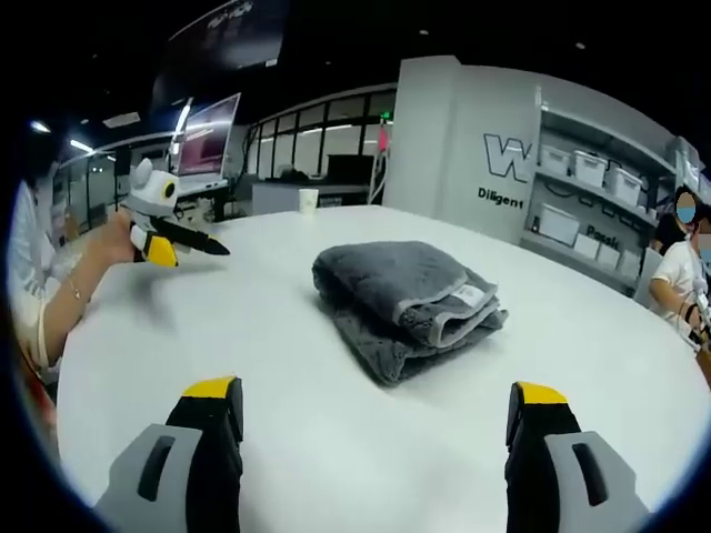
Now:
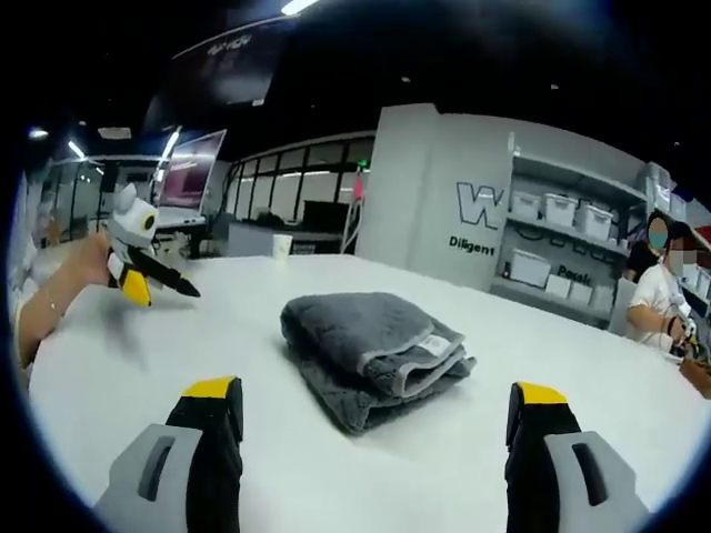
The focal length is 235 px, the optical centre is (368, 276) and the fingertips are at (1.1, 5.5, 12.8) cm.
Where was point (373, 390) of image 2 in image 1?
[409, 340]
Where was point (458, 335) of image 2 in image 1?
[491, 286]
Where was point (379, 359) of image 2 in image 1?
[414, 308]
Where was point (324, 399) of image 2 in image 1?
[359, 349]
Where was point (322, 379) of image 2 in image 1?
[357, 328]
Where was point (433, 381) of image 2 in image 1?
[467, 332]
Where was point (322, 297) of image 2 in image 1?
[355, 245]
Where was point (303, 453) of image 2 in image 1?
[337, 406]
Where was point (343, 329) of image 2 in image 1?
[378, 276]
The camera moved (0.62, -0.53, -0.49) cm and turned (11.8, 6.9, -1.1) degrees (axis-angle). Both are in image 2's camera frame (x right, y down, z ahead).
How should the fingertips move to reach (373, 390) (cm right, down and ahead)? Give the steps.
In image 1: (409, 340)
Lens distortion: small
Without the rotation = (409, 340) rotated by (-11.8, -6.9, 1.1) degrees = (381, 395)
Disparity in x = 381 - 373 = 8 px, too small to triangulate
Estimated depth ~ 18.0 cm
Right of the camera ~ 0.4 cm
Down from the camera ~ 9.6 cm
From the fingertips = (right, down, depth) - fingertips = (0.4, 9.6, 18.0) - (1.1, 5.5, 12.8) = (-0.7, 4.1, 5.2) cm
Would the fingertips close on that exact spot? no
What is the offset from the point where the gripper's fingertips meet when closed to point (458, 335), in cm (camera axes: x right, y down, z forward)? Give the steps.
In image 1: (491, 286)
Lens distortion: small
Without the rotation = (491, 286) rotated by (-11.8, -6.9, 1.1) degrees = (459, 336)
Disparity in x = 459 - 458 = 1 px, too small to triangulate
Estimated depth ~ 26.2 cm
Right of the camera ~ 10.8 cm
Down from the camera ~ 7.2 cm
From the fingertips = (right, down, depth) - fingertips = (10.8, 7.2, 26.2) - (1.1, 5.5, 12.8) = (9.7, 1.7, 13.4) cm
Would the fingertips close on that exact spot? no
